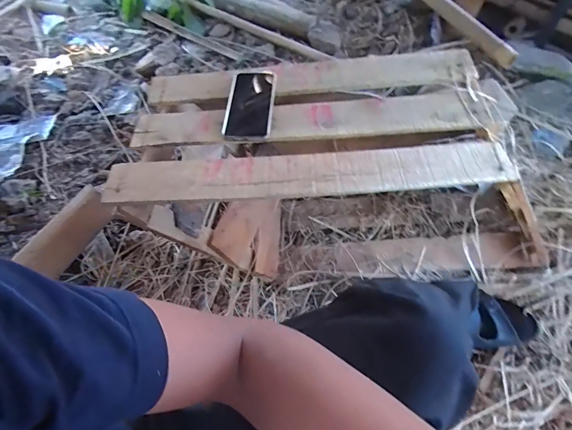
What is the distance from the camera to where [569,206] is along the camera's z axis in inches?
29.28

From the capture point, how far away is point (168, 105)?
0.634 m

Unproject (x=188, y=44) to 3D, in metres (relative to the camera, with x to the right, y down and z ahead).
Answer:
(-0.343, -0.602, 1.190)

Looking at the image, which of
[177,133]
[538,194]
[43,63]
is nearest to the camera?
[177,133]

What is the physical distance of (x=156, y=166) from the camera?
0.527 meters

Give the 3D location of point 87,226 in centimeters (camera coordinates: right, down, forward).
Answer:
(-43.5, 2.4, 73.9)

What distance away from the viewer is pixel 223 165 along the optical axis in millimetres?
523

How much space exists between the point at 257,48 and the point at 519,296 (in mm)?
1036

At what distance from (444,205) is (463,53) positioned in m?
0.322

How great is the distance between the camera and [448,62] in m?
0.599

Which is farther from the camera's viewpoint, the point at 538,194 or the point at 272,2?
the point at 272,2

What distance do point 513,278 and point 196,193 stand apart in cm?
63.6

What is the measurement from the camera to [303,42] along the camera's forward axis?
3.851 feet

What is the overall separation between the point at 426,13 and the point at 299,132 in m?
0.987

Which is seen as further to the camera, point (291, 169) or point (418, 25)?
point (418, 25)

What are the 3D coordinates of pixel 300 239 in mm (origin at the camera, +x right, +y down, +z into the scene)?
(33, 57, 790)

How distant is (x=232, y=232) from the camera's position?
65.2cm

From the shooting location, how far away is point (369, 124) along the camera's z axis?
56.1 centimetres

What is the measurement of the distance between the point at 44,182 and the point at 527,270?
1157 mm

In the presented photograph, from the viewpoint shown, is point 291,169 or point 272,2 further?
point 272,2

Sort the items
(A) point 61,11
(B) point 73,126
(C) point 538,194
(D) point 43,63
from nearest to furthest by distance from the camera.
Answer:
(C) point 538,194
(B) point 73,126
(D) point 43,63
(A) point 61,11

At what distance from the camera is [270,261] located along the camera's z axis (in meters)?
0.715

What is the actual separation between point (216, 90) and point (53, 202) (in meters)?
0.539
